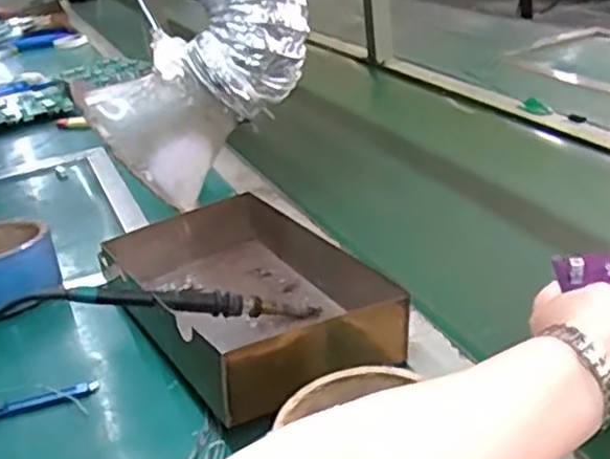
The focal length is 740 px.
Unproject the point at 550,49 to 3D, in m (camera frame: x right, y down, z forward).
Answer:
(0.512, -0.373, 1.503)

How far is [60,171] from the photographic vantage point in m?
1.173

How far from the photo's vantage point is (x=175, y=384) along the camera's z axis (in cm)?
61.9

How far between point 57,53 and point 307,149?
1694 millimetres

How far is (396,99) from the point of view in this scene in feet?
4.844

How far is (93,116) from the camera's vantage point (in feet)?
2.711

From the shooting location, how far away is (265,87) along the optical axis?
0.846 metres

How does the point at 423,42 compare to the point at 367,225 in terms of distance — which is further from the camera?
the point at 423,42

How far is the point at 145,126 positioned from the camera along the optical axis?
0.853 metres

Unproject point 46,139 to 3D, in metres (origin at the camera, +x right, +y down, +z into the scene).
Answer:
(-0.484, -0.168, 1.392)

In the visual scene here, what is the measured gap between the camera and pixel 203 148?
86.5 centimetres

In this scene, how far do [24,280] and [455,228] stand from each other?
0.650 meters

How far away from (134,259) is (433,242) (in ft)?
1.752

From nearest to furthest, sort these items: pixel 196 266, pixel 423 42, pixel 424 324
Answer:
pixel 424 324
pixel 196 266
pixel 423 42

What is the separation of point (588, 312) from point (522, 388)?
0.100 metres

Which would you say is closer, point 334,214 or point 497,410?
point 497,410

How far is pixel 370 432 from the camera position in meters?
0.333

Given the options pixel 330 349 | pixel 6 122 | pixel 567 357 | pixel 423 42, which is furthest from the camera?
pixel 423 42

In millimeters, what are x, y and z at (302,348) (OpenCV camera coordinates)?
(-1, 91, 572)

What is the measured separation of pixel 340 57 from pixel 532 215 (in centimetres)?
85.5

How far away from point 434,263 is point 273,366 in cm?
63.6

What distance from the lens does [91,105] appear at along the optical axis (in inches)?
33.74
